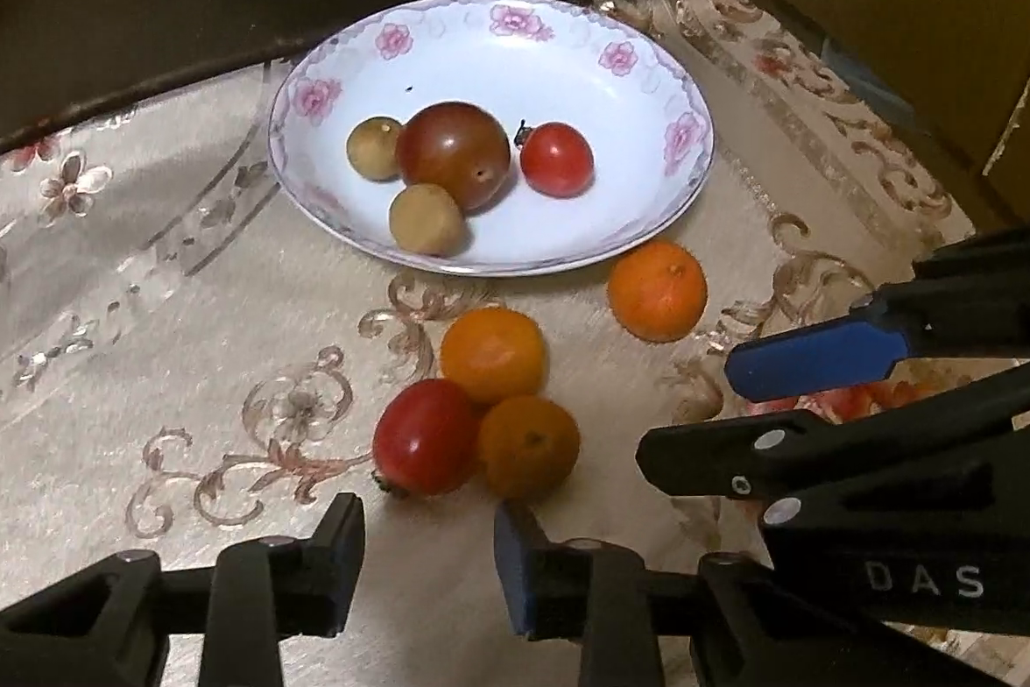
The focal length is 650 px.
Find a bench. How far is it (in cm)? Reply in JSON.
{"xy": [74, 312], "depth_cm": 24.1}
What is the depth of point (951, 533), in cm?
6.3
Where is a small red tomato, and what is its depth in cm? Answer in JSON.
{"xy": [558, 159], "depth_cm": 23.8}
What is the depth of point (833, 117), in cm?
28.6
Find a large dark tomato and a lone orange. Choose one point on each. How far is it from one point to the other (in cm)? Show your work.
Large dark tomato: at (453, 157), depth ≈ 22.5 cm
Lone orange: at (657, 288), depth ≈ 20.6 cm
Difference across the image ≈ 8.3 cm
Depth difference = 22.5 - 20.6 = 1.9 cm
Total distance = √(difference across the image² + depth difference²) = √(8.3² + 1.9²) = 8.5 cm
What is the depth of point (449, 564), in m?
0.188
